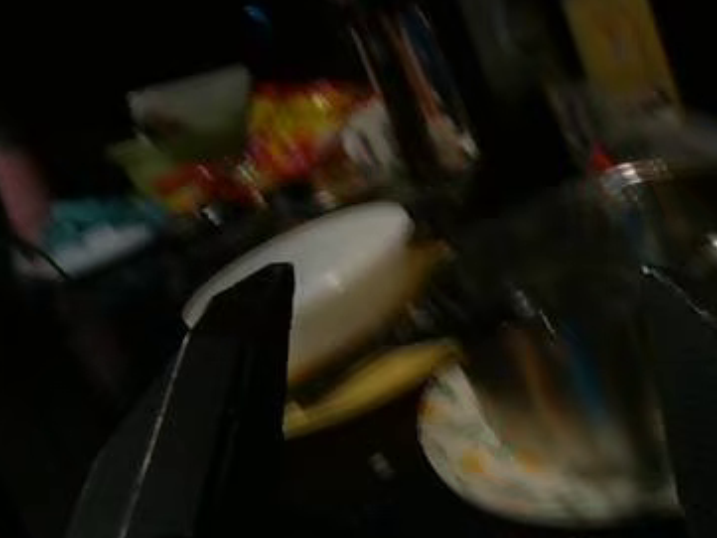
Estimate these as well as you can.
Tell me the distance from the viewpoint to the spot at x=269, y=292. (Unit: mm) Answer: About 98 millimetres.
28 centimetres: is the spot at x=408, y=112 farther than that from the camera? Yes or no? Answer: yes
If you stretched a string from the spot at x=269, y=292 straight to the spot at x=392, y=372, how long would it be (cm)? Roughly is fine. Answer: About 35 centimetres apart.
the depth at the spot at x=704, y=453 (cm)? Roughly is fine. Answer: Roughly 9 centimetres from the viewpoint.
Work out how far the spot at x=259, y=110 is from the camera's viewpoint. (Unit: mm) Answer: The camera is 946 millimetres from the spot at x=259, y=110.
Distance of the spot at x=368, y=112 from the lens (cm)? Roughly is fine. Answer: Looks like 88 centimetres.
